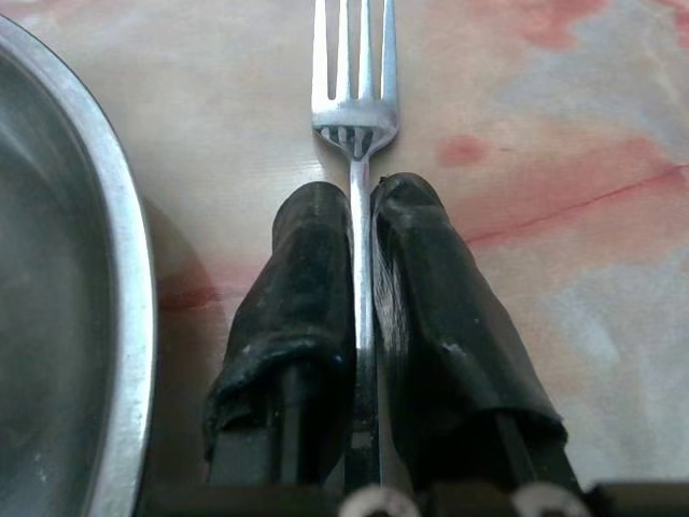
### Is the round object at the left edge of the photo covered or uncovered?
The round object at the left edge is uncovered.

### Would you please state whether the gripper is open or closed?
The gripper is closed around the handle of a fork.

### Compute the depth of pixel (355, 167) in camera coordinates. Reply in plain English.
It's 0.110 meters away.

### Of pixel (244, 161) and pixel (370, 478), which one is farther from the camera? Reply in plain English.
Pixel (244, 161).

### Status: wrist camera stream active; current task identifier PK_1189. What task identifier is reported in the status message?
The reported task identifier is PK_1189.

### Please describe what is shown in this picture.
Two black gripper fingers hold a silver fork by its handle above a pale surface with reddish patches, beside a partly visible round metal container.

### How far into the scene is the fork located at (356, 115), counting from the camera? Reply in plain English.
0.115 meters from the camera.

